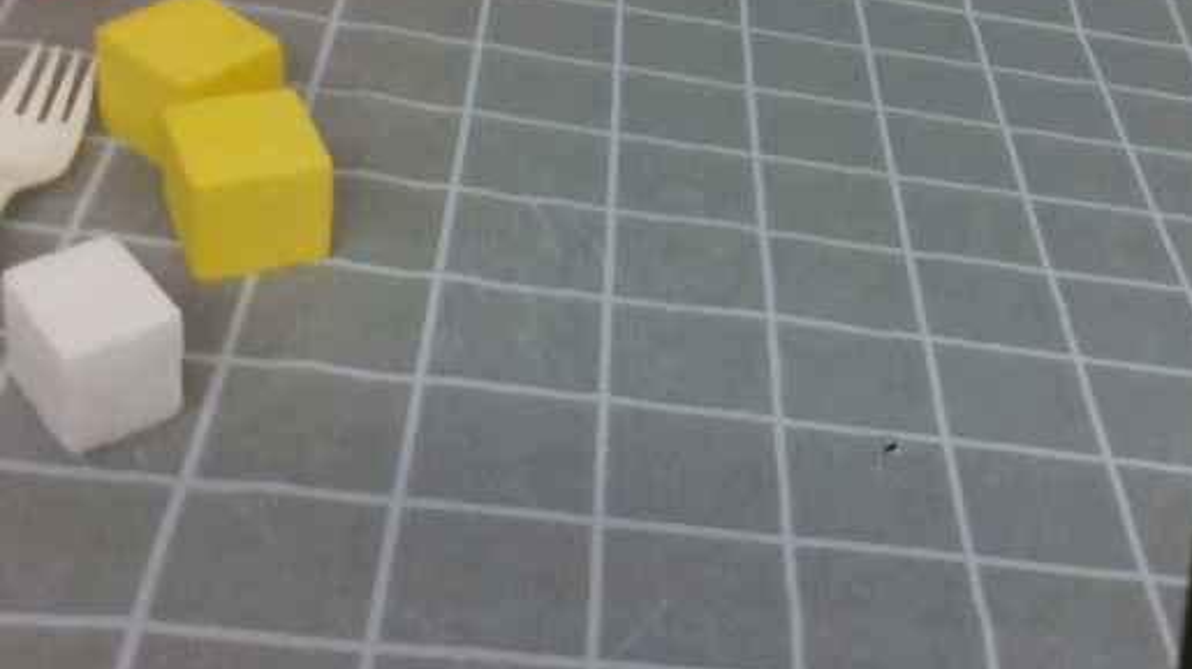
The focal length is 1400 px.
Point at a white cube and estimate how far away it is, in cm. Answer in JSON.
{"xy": [96, 332], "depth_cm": 30.6}
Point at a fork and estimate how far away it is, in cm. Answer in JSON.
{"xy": [38, 133], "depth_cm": 39.2}
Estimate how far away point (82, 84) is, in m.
0.422
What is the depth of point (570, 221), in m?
0.423
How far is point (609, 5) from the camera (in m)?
0.518
